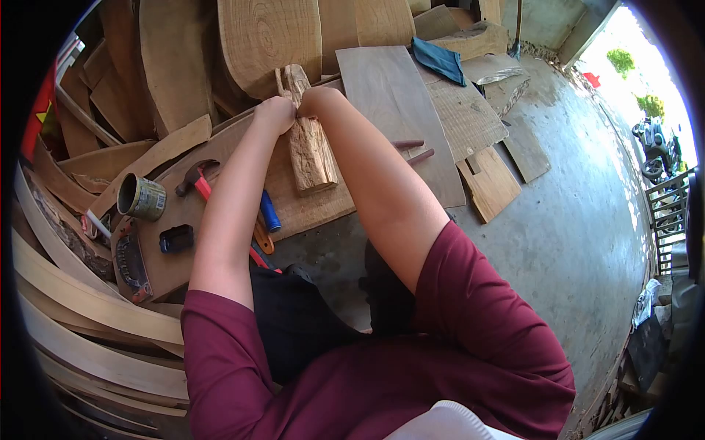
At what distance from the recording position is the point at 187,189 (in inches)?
16.27

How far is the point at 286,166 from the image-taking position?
44.2 cm

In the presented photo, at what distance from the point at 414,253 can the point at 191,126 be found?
605 millimetres

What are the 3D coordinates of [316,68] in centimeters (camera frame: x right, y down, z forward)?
(-11.0, -43.0, 49.5)

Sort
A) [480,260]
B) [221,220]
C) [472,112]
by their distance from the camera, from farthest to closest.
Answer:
[472,112] > [221,220] > [480,260]

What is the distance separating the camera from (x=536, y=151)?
31.78 inches

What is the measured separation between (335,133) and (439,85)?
41.5 centimetres

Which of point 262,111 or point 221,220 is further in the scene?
point 262,111

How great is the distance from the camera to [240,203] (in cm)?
24.8

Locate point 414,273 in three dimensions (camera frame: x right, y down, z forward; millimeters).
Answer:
(53, 43, 201)

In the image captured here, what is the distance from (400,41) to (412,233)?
0.736 meters

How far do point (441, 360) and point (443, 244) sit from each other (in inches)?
4.94

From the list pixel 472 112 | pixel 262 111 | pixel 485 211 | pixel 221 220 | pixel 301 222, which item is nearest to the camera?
pixel 221 220

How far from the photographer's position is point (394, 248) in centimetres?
21.3

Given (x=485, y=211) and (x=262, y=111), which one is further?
(x=485, y=211)

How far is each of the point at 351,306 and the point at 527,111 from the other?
1.359 meters

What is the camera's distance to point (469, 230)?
0.756 meters

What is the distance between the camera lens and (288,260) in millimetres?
719

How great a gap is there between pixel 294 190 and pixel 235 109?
355 millimetres

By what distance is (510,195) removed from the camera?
0.756 m

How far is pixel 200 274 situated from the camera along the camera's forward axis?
19.8 centimetres

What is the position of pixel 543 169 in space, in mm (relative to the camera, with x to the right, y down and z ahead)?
(925, -285, 804)

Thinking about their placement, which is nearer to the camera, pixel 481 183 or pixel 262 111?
pixel 262 111
